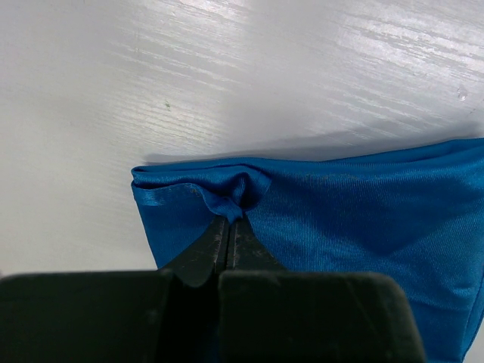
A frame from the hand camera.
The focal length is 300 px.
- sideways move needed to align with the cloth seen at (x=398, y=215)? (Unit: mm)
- 80 mm right.
